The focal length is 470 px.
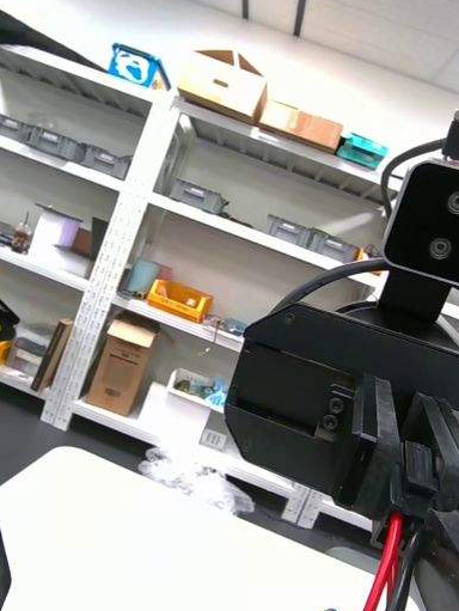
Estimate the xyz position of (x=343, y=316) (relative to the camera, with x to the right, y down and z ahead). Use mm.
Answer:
(43, 4, 180)

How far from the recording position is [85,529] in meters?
0.678

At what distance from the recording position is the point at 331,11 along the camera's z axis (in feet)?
7.672

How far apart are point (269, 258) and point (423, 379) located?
8.152 ft

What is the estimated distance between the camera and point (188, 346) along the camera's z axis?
2616 millimetres

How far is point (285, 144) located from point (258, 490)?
5.563ft

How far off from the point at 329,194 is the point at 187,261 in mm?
861

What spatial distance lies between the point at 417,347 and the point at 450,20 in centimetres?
251.2

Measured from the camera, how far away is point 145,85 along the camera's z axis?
2.230 metres

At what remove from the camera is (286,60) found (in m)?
2.630

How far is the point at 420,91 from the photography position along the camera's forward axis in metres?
2.609

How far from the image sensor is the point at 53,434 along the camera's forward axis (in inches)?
86.36

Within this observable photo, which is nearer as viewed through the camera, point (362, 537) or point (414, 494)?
point (414, 494)

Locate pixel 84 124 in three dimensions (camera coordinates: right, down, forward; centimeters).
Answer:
(-79.2, -98.5, 256.1)

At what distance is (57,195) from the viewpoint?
263.2cm

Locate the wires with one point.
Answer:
(372, 596)

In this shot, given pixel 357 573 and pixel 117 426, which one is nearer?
pixel 357 573

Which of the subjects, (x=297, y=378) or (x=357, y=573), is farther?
(x=357, y=573)
